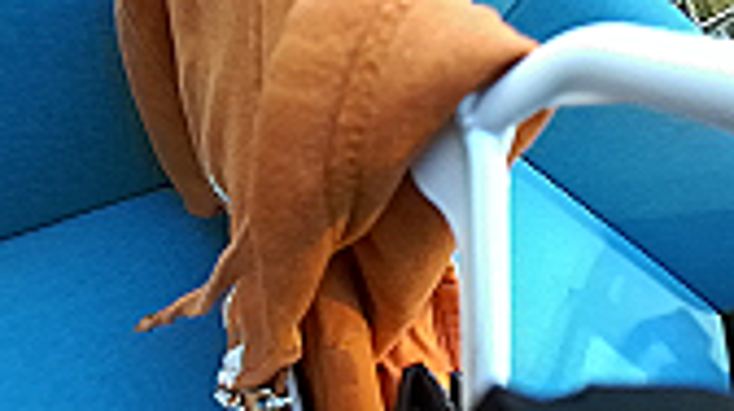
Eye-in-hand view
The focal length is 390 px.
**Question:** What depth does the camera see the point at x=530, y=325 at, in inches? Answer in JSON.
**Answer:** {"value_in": 25}

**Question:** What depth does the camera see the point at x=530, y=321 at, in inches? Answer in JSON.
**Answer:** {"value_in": 25}

